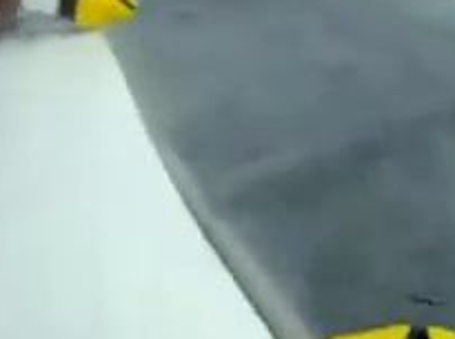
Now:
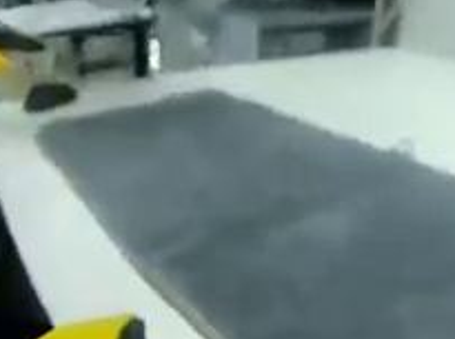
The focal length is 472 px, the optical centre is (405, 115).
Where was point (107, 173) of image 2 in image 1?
[127, 49]
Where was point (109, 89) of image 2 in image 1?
out of view
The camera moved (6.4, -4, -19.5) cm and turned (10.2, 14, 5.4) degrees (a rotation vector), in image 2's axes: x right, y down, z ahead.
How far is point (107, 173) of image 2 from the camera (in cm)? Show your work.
Match in image 1: (127, 49)
Lens distortion: too large to triangulate
Depth by eye: about 41.3 cm
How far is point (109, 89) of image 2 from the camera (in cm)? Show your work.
Match in image 1: out of view, so can't triangulate
Depth by eye: about 68.9 cm
